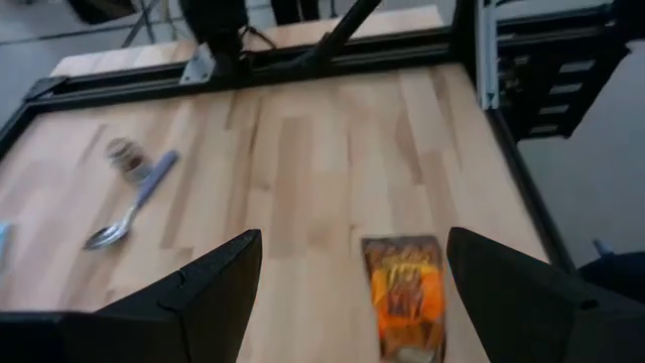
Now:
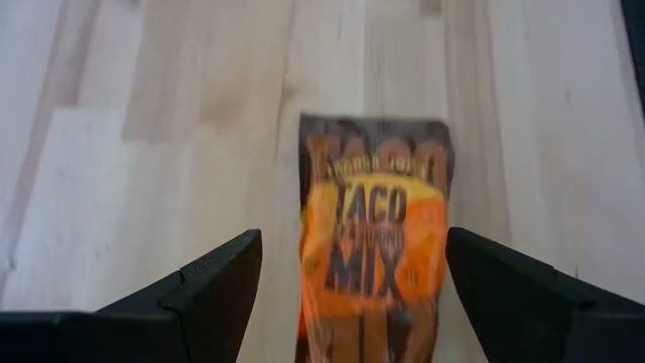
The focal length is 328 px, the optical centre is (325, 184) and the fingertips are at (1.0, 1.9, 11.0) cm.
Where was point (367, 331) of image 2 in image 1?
[411, 331]
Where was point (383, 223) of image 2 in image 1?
[411, 285]
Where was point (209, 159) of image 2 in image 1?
[315, 264]
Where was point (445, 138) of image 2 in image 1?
[435, 243]
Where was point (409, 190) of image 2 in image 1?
[422, 268]
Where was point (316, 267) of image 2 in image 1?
[382, 306]
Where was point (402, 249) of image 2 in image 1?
[422, 296]
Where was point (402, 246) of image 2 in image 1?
[422, 295]
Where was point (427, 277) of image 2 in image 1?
[436, 306]
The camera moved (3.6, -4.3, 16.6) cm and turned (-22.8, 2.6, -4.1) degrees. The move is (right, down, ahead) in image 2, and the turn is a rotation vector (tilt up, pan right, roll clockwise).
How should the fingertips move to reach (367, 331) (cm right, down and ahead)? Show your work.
Match in image 1: (411, 331)
Lens distortion: small
With the camera's turn undone = (411, 331) rotated by (22.8, -2.6, 4.1) degrees = (383, 196)
Parallax in y = 196 - 331 = -135 px
Pixels from centre = 196 - 184 = 12 px
Depth = (focal length * move down - pixels from centre * move ahead) / parallax = (328 * (-4.3) - 12 * 16.6) / (-135) = (-1410.4 - 199.2) / (-135) = -1609.6 / (-135) = 11.9 cm
Right of the camera = (x - centre x) * depth / focal length = (367 - 325) * 11.9 / 328 = 1.5 cm
Down from the camera = (y - centre y) * depth / focal length = (331 - 184) * 11.9 / 328 = 5.3 cm
Offset = (right, down, depth) - fingertips = (1.5, 5.3, 11.9) - (1.0, 1.9, 11.0) = (0.5, 3.4, 0.9) cm
Would the fingertips close on that exact spot? no
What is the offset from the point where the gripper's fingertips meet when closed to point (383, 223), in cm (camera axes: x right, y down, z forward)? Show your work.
Match in image 1: (411, 285)
Lens distortion: small
With the camera's turn undone = (411, 285) rotated by (22.8, -2.6, 4.1) degrees = (389, 156)
Parallax in y = 156 - 223 = -67 px
Pixels from centre = 156 - 184 = -28 px
Depth = (focal length * move down - pixels from centre * move ahead) / parallax = (328 * (-4.3) - (-28) * 16.6) / (-67) = (-1410.4 - (-464.8)) / (-67) = -945.6 / (-67) = 14.1 cm
Right of the camera = (x - centre x) * depth / focal length = (383 - 325) * 14.1 / 328 = 2.5 cm
Down from the camera = (y - centre y) * depth / focal length = (223 - 184) * 14.1 / 328 = 1.7 cm
Offset = (right, down, depth) - fingertips = (2.5, 1.7, 14.1) - (1.0, 1.9, 11.0) = (1.5, -0.2, 3.1) cm
Would the fingertips close on that exact spot? no
